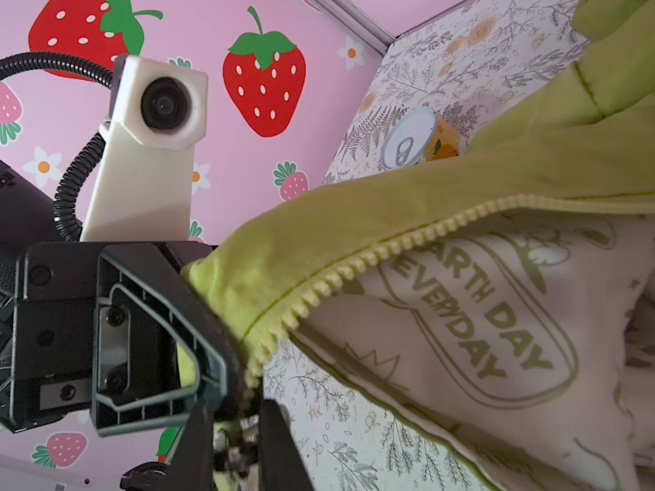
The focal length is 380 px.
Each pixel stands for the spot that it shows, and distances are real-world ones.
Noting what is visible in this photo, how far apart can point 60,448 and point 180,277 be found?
2.433ft

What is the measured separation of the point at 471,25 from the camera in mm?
562

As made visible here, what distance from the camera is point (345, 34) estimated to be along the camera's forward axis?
772 mm

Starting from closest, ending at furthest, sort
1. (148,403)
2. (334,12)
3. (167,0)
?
(148,403) → (167,0) → (334,12)

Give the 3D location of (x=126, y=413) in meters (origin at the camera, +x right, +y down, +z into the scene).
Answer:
(-0.067, 0.053, 0.121)

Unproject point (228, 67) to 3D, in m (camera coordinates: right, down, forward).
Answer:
(-0.186, -0.313, 0.667)

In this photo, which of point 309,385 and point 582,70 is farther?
point 309,385

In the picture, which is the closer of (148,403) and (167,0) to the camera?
(148,403)

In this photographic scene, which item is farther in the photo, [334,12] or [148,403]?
[334,12]

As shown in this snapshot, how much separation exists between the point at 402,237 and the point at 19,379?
14.2 cm

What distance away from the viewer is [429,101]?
0.56m

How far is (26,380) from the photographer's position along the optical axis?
0.13 meters

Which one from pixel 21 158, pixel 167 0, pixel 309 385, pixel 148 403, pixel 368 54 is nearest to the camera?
pixel 148 403

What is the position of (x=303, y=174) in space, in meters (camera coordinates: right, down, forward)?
(-0.053, -0.137, 0.773)

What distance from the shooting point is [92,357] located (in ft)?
0.45

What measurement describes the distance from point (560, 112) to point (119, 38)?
0.64m

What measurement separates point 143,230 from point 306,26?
69.7cm

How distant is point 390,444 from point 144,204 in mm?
311

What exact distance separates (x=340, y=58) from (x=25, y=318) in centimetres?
76.8

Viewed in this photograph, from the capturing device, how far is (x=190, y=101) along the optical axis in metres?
0.15

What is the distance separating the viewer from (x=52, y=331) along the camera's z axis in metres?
0.13

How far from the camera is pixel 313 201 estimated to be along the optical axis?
11.8 cm

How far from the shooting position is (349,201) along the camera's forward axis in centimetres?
11.6
